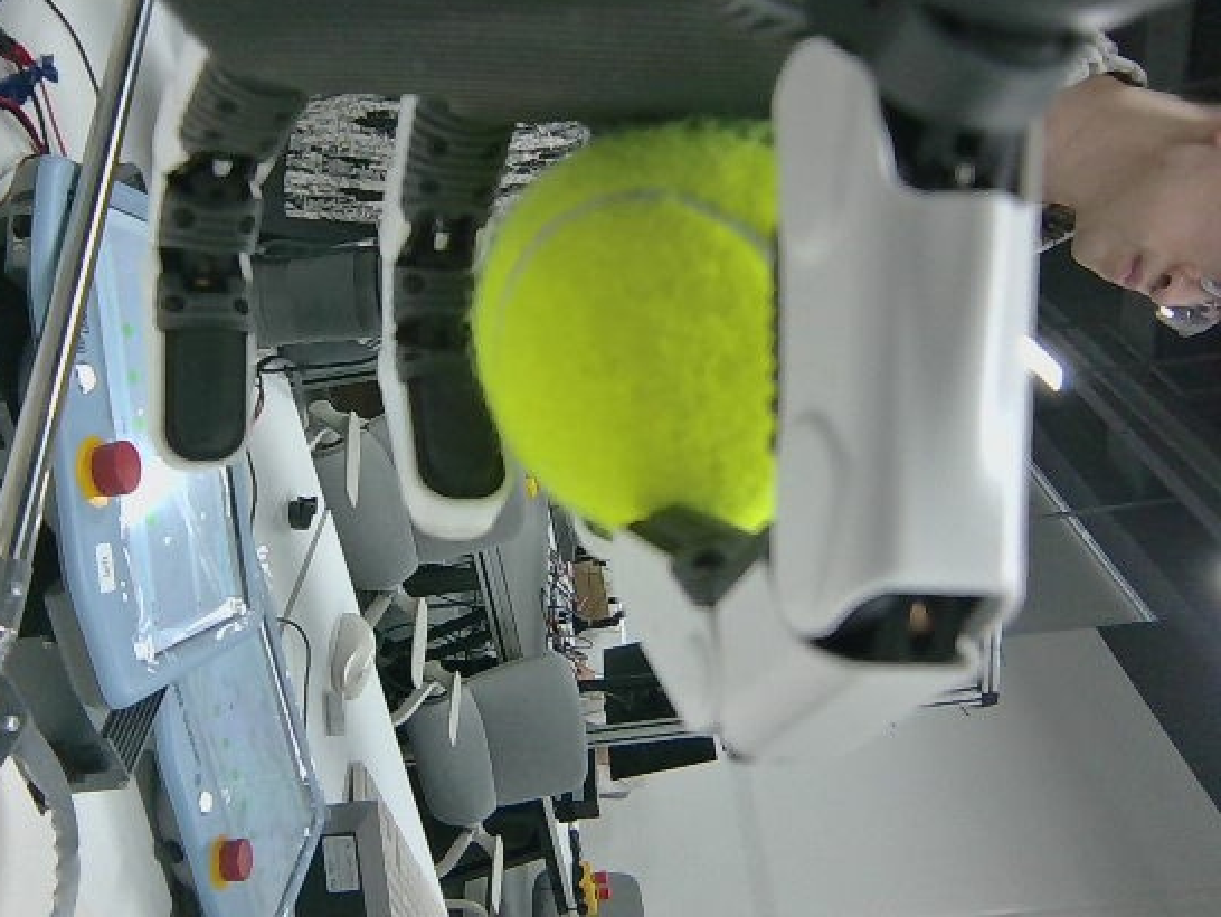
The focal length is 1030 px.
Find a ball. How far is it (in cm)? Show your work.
Location: (636, 318)
Opposite edges: (623, 133), (623, 531)
Size in the image = 531 - 133 = 398 px
Physical size ≈ 4.3 cm
Depth = focal length · physical size / size in the image = 1030 · 4.3 / 398 = 11.1 cm
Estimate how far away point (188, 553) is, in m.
0.71
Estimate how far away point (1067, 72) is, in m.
0.07
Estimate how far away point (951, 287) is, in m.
0.07
